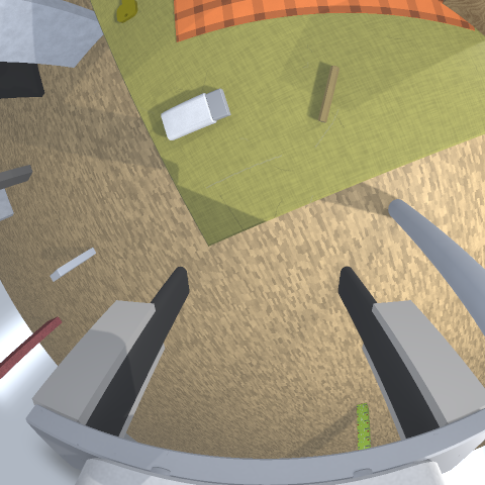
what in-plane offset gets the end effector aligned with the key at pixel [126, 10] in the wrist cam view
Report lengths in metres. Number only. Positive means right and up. [-0.12, 0.21]
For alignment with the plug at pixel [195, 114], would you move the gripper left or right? left
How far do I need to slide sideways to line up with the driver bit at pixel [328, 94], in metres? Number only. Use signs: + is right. 0.04
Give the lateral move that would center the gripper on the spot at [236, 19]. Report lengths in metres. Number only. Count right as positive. -0.02
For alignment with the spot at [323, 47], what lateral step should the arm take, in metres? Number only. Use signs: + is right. 0.04
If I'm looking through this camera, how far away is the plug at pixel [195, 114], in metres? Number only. 0.16
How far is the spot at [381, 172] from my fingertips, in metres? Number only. 0.11
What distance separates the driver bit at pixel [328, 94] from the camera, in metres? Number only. 0.14
